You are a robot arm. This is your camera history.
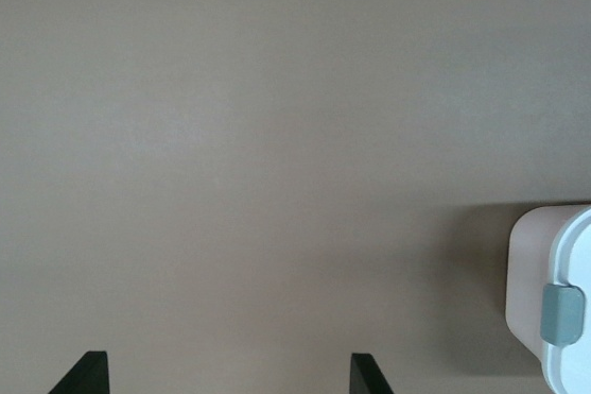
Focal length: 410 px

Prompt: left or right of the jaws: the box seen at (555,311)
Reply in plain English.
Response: From what I can see, right.

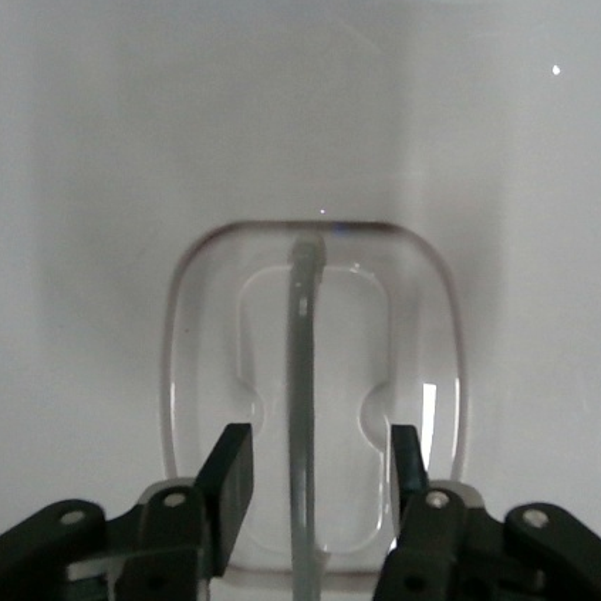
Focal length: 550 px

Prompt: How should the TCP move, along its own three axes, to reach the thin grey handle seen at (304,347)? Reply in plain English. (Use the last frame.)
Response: 0.7 centimeters to the left, 3.2 centimeters up and 2.9 centimeters forward, gripper frame.

